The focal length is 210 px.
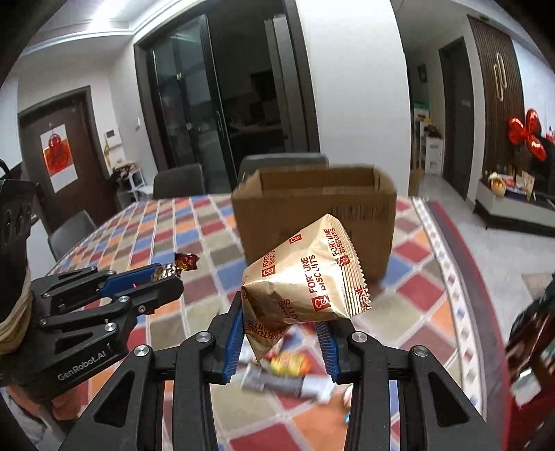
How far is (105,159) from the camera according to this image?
159.0 centimetres

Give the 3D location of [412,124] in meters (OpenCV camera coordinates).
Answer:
(2.253, -1.966, 2.749)

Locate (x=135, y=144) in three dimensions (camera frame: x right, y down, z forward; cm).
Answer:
(-149.6, -97.7, 166.5)

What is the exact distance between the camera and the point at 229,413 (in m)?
0.177

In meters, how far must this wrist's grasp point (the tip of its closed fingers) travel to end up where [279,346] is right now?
0.146

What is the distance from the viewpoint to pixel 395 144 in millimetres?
1077

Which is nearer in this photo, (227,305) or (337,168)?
(227,305)

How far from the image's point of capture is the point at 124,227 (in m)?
0.714

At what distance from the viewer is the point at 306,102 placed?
1.105 meters

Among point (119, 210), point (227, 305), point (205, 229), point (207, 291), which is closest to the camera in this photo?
point (227, 305)

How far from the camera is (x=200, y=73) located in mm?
1228

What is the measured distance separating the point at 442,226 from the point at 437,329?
0.295m

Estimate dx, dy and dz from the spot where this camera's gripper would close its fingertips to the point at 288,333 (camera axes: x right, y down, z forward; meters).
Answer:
(0.009, 0.089, 0.137)

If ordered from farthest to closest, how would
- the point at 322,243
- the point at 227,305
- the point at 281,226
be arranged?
1. the point at 227,305
2. the point at 281,226
3. the point at 322,243

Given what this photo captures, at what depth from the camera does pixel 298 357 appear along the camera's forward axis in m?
0.224

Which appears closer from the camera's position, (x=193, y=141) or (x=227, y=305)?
(x=227, y=305)

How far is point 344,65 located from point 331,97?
23.3 cm

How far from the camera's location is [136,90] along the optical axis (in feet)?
4.272

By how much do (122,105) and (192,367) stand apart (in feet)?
8.408

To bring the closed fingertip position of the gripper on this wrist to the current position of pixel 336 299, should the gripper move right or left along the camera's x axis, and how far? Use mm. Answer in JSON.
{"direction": "right", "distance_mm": 19}

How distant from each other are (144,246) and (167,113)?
65.18 inches

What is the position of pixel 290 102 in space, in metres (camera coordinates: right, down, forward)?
(0.071, -0.974, 1.306)

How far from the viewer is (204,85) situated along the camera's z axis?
1289 millimetres

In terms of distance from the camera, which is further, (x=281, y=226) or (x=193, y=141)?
(x=193, y=141)

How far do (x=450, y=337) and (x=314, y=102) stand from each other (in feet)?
4.293

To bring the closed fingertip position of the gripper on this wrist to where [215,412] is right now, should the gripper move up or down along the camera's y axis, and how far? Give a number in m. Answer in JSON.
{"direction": "down", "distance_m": 0.163}

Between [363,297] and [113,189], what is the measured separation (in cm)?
259.7
